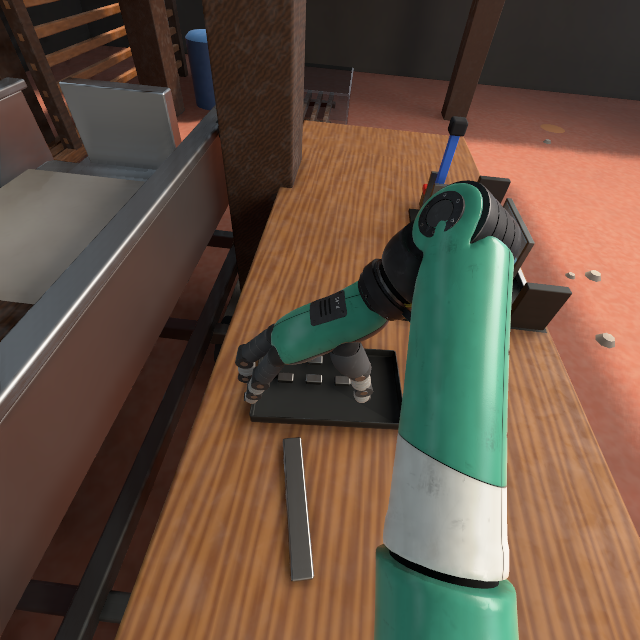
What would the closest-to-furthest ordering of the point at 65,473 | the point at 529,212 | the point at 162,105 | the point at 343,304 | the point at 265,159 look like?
1. the point at 343,304
2. the point at 65,473
3. the point at 265,159
4. the point at 162,105
5. the point at 529,212

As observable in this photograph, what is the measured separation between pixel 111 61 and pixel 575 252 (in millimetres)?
4184

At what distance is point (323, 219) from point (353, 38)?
536.7 centimetres

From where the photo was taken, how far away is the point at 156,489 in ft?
4.362

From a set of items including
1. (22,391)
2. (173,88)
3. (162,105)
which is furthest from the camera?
(173,88)

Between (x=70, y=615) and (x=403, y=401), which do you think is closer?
(x=403, y=401)

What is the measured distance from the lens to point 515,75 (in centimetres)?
523.7

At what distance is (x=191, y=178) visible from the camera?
117.9 cm

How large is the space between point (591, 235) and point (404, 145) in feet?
6.428

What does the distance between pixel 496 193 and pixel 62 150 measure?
3305mm

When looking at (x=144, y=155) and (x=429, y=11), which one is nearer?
(x=144, y=155)

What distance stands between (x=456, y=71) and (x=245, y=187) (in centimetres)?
379.0

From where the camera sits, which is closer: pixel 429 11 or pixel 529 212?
pixel 529 212

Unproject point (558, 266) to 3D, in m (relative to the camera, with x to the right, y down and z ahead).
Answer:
(1.595, -0.358, 2.420)

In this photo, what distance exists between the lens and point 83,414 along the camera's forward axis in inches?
30.44

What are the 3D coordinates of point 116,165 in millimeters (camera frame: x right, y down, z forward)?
(-961, -730, 1709)

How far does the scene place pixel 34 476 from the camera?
65.6cm

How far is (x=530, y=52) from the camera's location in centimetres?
503.0

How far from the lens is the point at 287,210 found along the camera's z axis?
122.2 centimetres

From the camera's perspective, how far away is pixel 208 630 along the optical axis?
19.37 inches

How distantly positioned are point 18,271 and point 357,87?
16.401 ft

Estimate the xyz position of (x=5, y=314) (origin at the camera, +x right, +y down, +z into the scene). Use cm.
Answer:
(-75.3, -1.3, 86.6)

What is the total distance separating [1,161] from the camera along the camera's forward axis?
150.6cm
